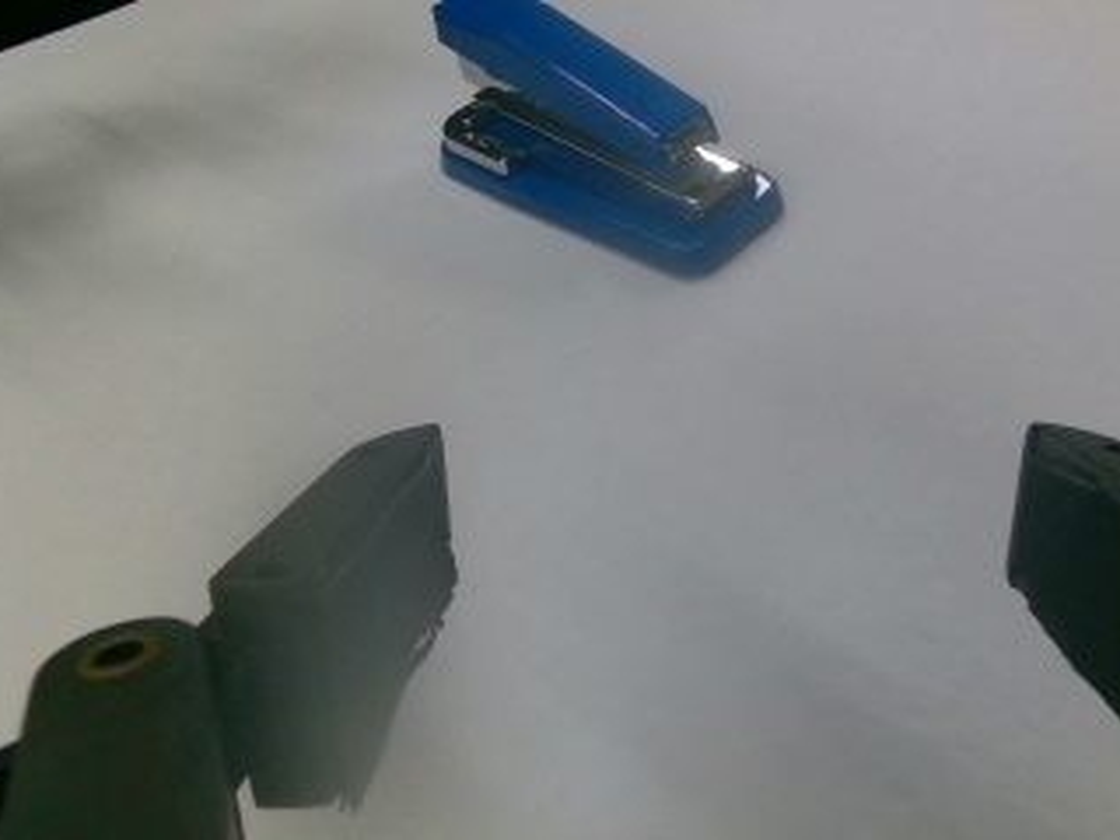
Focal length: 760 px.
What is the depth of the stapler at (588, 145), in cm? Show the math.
Physical span ≈ 5.5 cm
Edges: (552, 218), (631, 62)
Span in the image = √((631 − 552)² + (218 − 62)²) = 175 px
Distance from the camera = focal length × physical span / span in the image = 760 × 5.5 / 175 = 23.9 cm
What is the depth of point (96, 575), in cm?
19.0
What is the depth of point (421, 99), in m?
0.336
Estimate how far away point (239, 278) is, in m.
0.266
